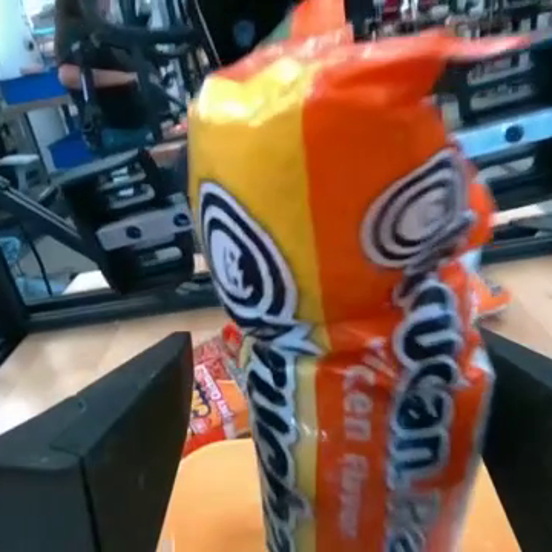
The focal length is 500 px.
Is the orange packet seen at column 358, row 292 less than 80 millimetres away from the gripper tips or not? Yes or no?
yes
